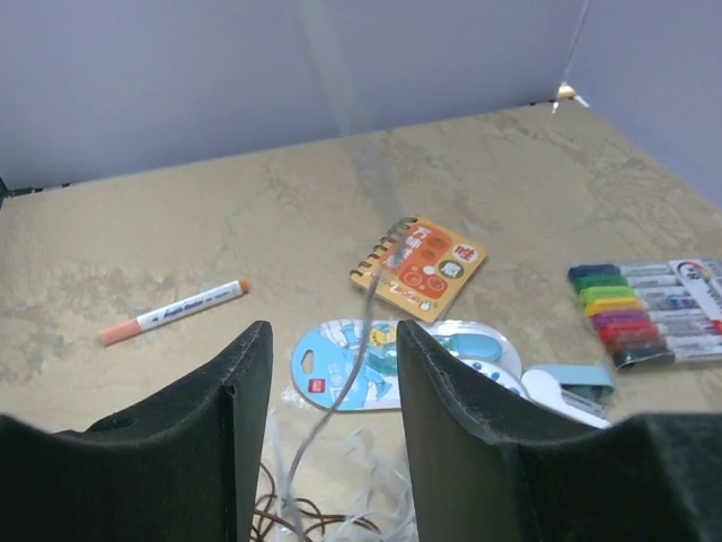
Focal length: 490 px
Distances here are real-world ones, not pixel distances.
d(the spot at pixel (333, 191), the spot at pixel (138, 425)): 46.0 cm
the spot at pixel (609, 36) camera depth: 60.7 cm
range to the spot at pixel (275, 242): 46.1 cm
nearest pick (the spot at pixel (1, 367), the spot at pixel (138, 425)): The spot at pixel (138, 425)
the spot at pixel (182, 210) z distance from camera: 49.3 cm
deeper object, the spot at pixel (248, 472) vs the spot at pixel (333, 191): The spot at pixel (333, 191)
